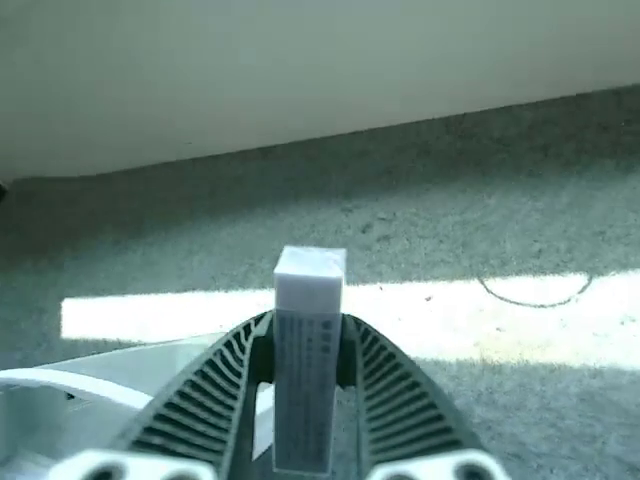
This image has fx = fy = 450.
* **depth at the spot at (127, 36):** 45 centimeters
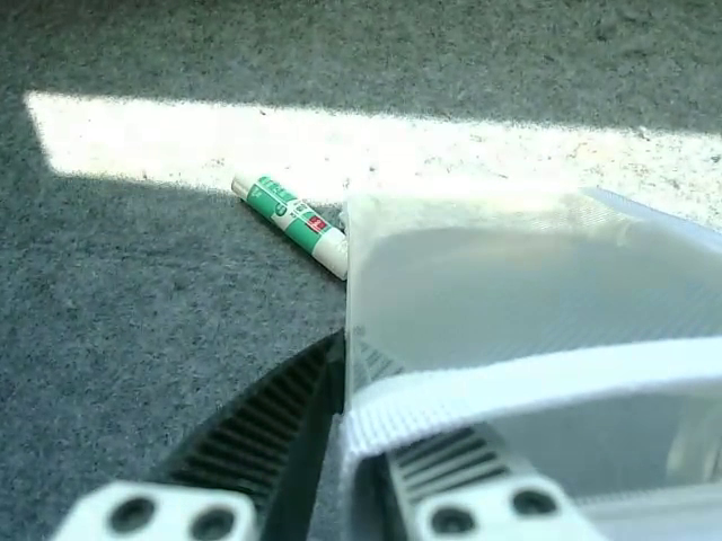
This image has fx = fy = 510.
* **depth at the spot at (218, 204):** 29 centimeters
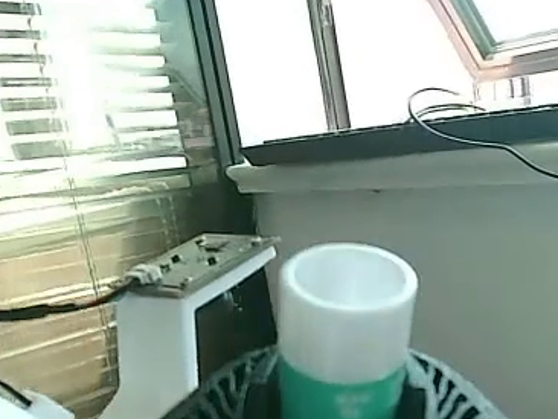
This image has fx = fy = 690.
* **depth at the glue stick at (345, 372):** 11 centimeters
